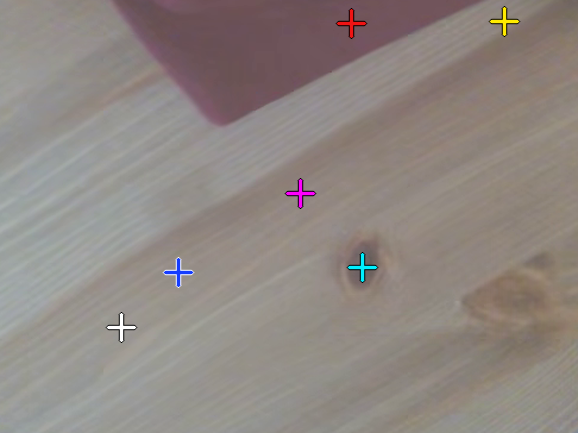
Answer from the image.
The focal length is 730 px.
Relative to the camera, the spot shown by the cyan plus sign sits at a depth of 25.8 cm.
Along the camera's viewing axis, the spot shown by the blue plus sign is 24.3 cm out.
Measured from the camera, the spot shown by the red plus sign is 22.2 cm away.
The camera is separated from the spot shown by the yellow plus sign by 23.5 cm.
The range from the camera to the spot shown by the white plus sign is 24.6 cm.
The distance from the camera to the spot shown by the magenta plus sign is 24.2 cm.
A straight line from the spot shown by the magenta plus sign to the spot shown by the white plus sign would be 7.5 cm long.
